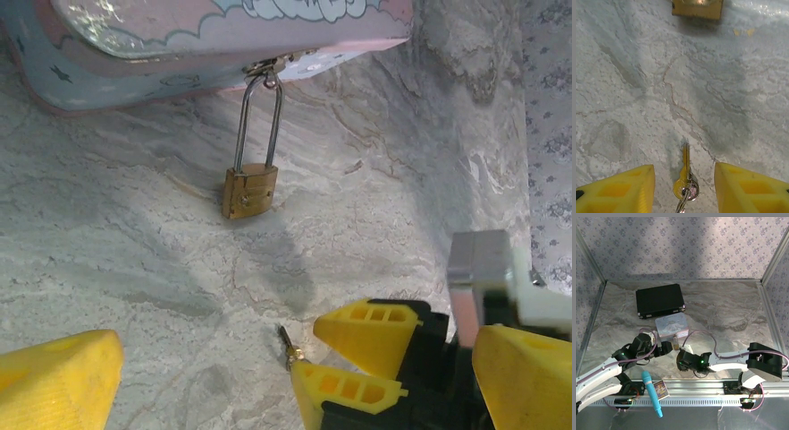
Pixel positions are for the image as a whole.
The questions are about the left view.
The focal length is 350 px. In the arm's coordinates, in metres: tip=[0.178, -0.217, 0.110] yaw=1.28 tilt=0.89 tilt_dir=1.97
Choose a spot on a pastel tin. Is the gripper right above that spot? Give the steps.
Pastel tin: pixel (179, 54)
Spot straight below the gripper: (152, 301)
Gap right in the image ≈ -0.024 m (measured in the arm's xy plane; from this camera angle, the point appears right of the landing spot)
Gap up in the image ≈ 0.080 m
Image right, in the arm's axes = (cos(yaw), sin(yaw)) = (cos(1.28), sin(1.28)) = (0.287, 0.958)
Image up, in the arm's axes = (-sin(yaw), cos(yaw)) = (-0.958, 0.287)
Move = gap right × image right + gap up × image up = -0.024 × (0.287, 0.958) + 0.080 × (-0.958, 0.287) = (-0.084, 0.000) m
Goal = tip + move = (0.178, -0.217) + (-0.084, 0.000) = (0.094, -0.217) m
Length of the move = √((-0.084)² + 0.000²) = 0.084 m
Lined up (within 0.02 m)? 0.084 ≥ 0.02, so no
